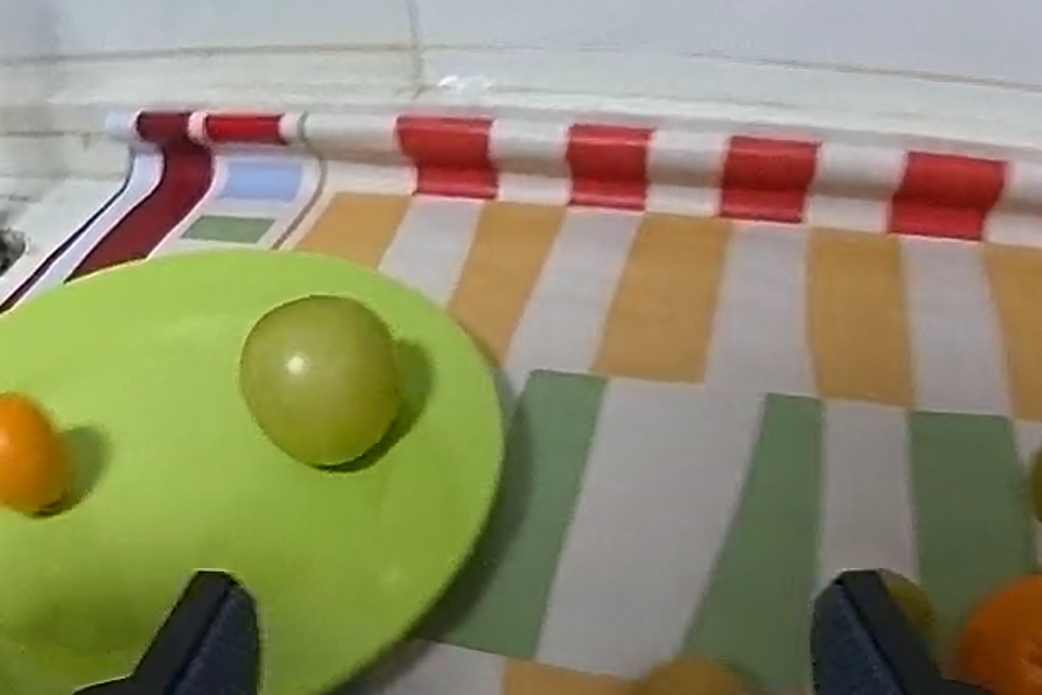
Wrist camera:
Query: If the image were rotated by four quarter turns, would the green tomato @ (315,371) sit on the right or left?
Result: left
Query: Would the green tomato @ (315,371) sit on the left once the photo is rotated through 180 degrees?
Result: no
